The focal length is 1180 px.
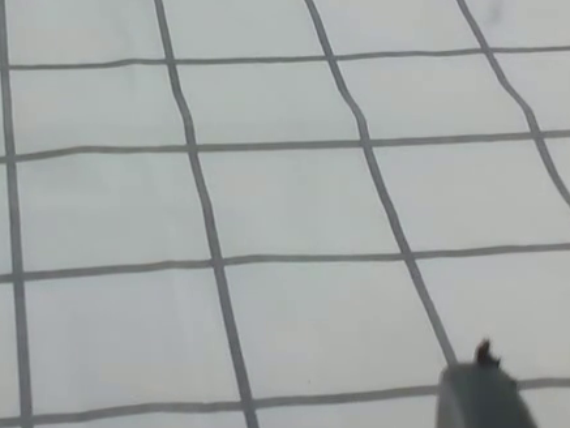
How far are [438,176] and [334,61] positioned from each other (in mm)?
52

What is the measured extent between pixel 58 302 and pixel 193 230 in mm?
41

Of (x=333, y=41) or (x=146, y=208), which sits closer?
(x=146, y=208)

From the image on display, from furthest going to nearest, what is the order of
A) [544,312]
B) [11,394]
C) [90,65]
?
[90,65], [544,312], [11,394]

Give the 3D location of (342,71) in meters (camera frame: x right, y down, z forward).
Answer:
(0.017, -0.042, 0.346)

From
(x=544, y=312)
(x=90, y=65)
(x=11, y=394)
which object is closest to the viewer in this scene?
(x=11, y=394)

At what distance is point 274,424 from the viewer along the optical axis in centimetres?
25.8

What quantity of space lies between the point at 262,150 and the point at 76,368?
8.7cm

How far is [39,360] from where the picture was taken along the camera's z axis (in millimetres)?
260

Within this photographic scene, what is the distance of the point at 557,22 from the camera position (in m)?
0.376

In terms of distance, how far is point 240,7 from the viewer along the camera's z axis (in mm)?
362

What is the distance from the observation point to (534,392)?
0.275 meters

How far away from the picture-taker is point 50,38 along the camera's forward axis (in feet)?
1.115

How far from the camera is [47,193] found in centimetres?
29.5

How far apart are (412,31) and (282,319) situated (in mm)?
124

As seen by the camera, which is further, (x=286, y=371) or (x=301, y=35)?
(x=301, y=35)

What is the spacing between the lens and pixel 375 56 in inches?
13.89

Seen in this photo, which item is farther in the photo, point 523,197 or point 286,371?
point 523,197

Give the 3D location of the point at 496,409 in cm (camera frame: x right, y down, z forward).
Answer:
(1.8, 1.6, 10.4)

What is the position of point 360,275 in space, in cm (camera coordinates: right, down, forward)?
(1.8, 1.5, 29.1)

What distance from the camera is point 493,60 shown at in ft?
1.178

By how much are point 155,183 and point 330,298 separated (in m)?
0.055

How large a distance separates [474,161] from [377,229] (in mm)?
40
